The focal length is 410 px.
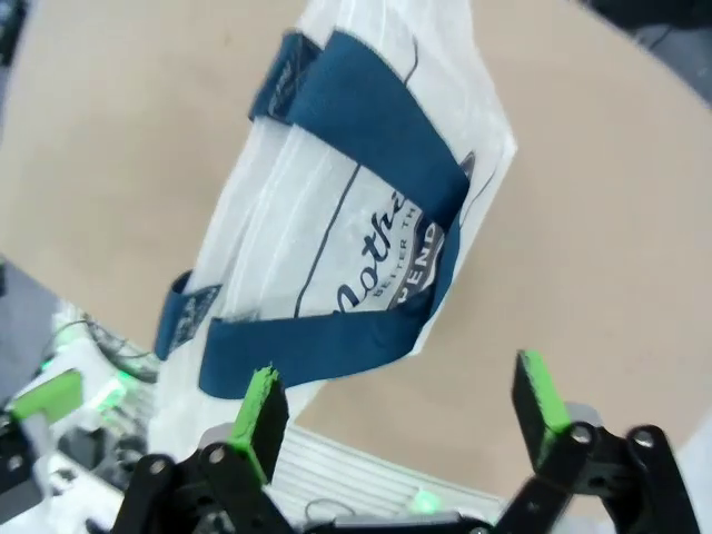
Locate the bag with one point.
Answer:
(356, 224)

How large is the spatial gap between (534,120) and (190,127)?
376mm

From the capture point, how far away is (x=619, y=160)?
34.2cm

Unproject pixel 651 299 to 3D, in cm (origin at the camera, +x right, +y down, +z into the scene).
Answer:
(33.9, 2.3, 36.6)

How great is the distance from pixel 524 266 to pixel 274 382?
33.5cm

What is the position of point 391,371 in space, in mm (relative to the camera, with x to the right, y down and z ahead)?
(47, 104, 449)

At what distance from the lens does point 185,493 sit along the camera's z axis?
3.45 inches

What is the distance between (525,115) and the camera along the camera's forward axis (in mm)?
355

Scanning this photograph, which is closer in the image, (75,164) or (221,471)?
(221,471)

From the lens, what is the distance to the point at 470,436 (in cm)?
45.1

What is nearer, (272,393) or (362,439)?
(272,393)

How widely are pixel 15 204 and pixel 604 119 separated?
2.797 ft

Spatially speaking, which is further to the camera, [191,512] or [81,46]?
[81,46]

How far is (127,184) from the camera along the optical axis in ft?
1.51

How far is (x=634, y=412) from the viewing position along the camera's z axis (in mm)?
401

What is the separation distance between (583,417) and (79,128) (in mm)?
625

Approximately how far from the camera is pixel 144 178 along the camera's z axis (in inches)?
17.85

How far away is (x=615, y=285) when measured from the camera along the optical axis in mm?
374
